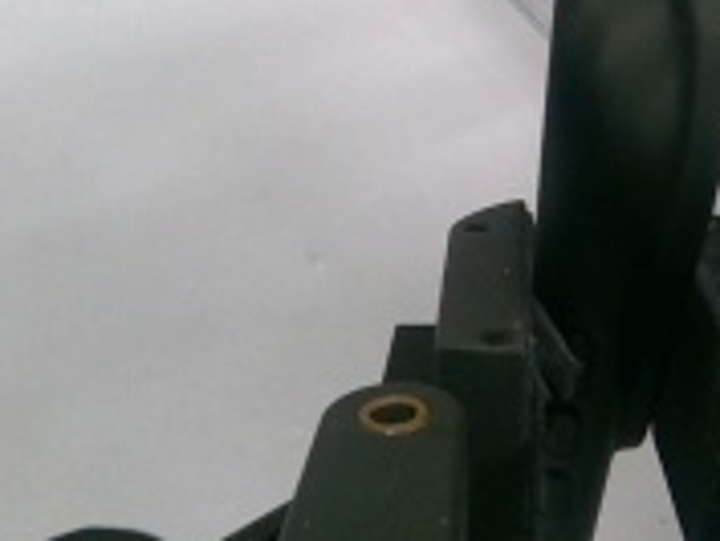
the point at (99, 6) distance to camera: 31.3cm.
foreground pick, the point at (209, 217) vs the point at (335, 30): The point at (209, 217).
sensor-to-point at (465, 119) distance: 33.7cm.
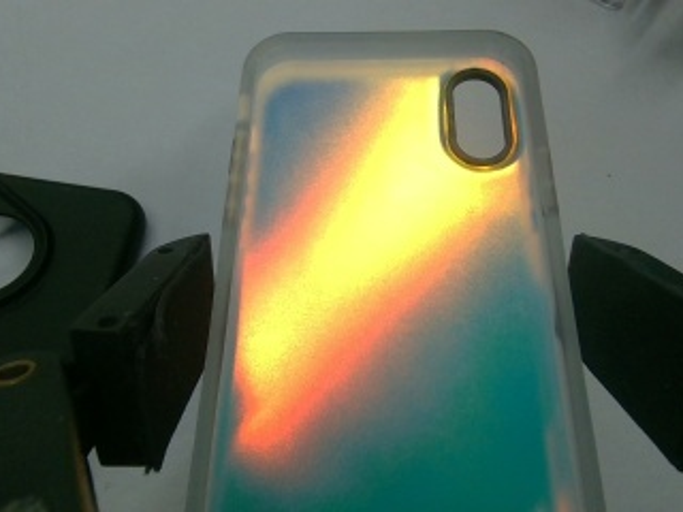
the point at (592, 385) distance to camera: 16.4cm.
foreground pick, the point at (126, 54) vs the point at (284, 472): The point at (284, 472).
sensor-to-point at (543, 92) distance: 23.3cm.
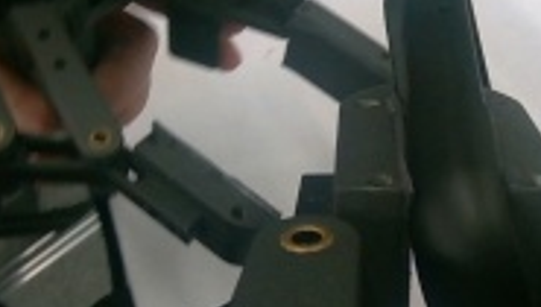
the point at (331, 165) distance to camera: 32.8cm.
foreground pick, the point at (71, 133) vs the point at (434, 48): The point at (434, 48).
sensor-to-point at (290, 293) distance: 6.6cm.
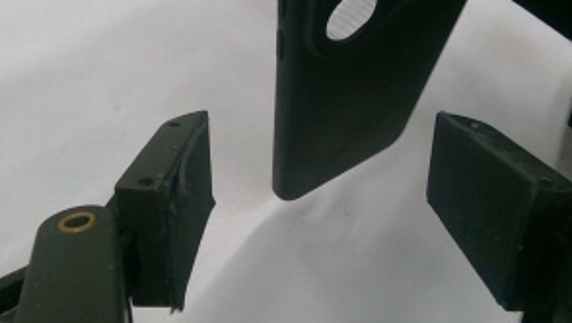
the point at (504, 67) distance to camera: 37.9cm.
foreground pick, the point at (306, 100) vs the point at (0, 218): The point at (306, 100).
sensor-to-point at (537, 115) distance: 35.8cm.
